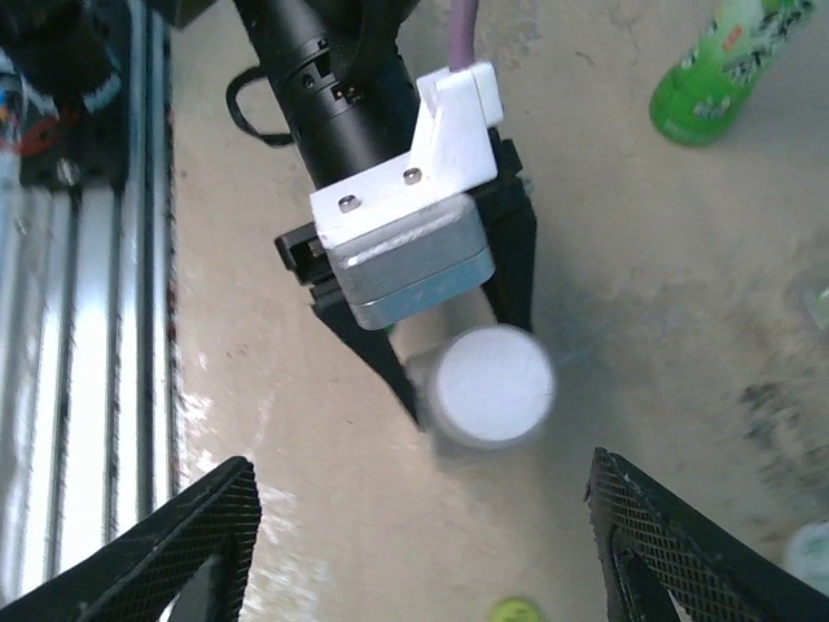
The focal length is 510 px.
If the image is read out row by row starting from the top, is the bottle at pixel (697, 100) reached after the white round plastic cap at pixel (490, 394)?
no
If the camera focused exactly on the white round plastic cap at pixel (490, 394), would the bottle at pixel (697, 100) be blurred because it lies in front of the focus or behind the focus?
behind the focus
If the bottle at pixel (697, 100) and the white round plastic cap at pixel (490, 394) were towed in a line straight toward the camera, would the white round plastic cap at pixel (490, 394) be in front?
yes
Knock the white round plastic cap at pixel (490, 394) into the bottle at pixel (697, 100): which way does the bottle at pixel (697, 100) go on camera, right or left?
right
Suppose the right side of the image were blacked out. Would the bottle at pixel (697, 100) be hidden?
yes
